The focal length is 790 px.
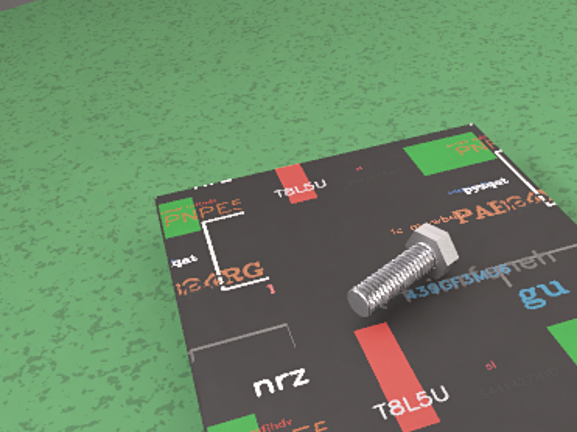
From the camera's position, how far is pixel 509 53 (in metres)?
0.43

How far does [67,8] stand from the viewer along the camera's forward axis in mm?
587

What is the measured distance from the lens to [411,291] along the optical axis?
248 millimetres

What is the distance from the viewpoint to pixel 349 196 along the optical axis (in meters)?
0.30

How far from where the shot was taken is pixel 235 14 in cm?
53.6

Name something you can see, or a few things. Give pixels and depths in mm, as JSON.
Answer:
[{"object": "bolt", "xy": [406, 269], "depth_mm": 239}, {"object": "book", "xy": [456, 392], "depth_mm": 210}]

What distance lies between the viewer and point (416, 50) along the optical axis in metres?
0.45
